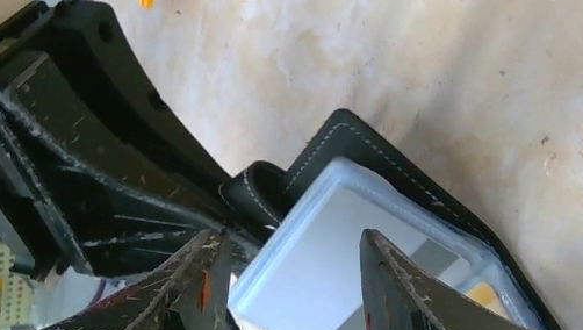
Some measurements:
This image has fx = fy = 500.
**Question:** How much distance lies between pixel (524, 50) and pixel (238, 250), point to point in centimetres? Round it. Don't use digits.
**Answer:** Thirteen centimetres

**Question:** Estimate how far from the lens pixel (238, 250) is. Answer in centimetres. Round it. Don't use digits.
**Answer:** Twenty centimetres

**Question:** How far does pixel (524, 50) lie from the point of view of this shot in centimetres? Round it. Don't use digits.
**Answer:** Sixteen centimetres

**Question:** What's the length of the vector from pixel (323, 51) to pixel (26, 200) in centimetres? Round it. Don't use digits.
**Answer:** Fifteen centimetres

**Question:** Pixel (323, 51) — depth in centimetres? Round it. Don't use digits.
**Answer:** Twenty-five centimetres

